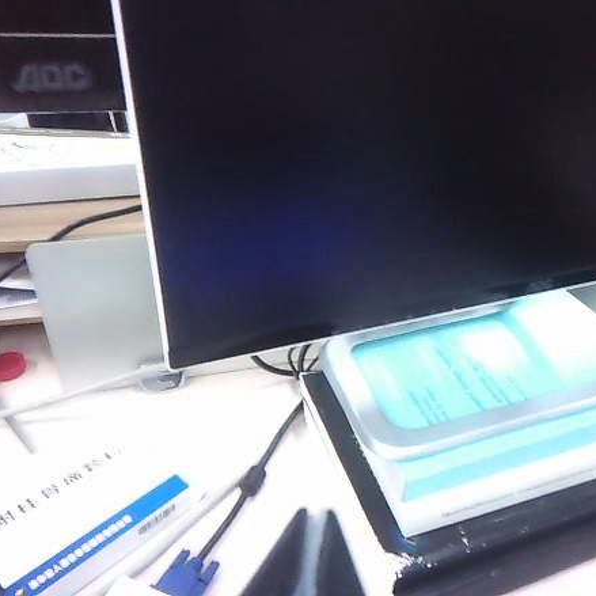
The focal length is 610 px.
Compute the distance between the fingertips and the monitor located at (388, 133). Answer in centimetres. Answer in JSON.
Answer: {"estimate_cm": 27.7}
